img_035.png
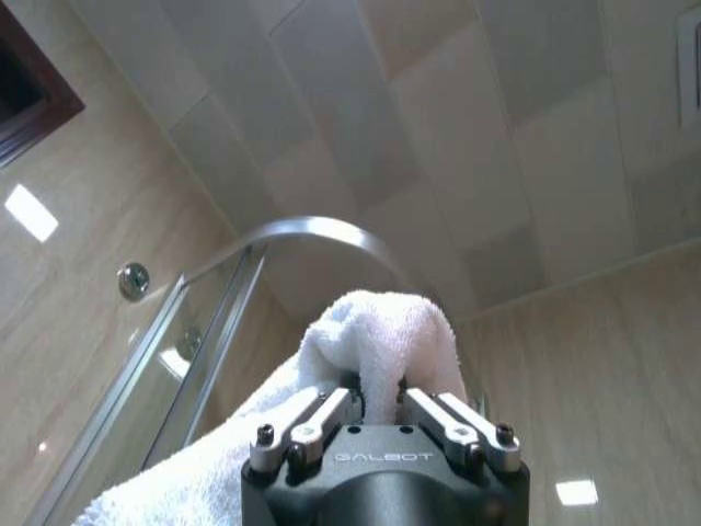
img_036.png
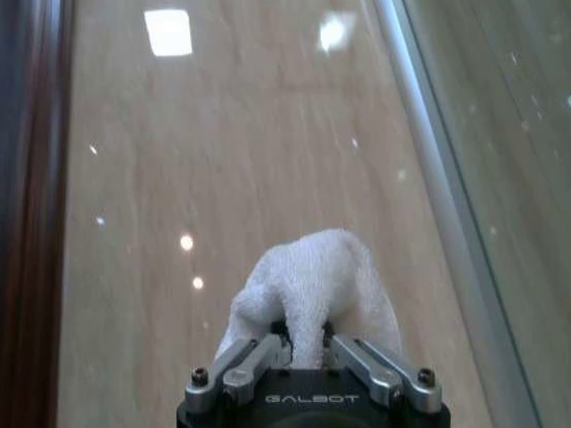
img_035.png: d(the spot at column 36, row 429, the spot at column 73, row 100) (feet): 2.8
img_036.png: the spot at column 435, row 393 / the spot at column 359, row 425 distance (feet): 0.1
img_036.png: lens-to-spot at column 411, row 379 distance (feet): 0.4
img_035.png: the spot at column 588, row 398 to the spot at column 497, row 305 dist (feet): 1.4
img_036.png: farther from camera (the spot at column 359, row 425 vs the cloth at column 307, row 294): cloth at column 307, row 294
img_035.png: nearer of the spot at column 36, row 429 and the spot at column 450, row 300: spot at column 36, row 429
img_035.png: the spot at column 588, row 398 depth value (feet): 3.7
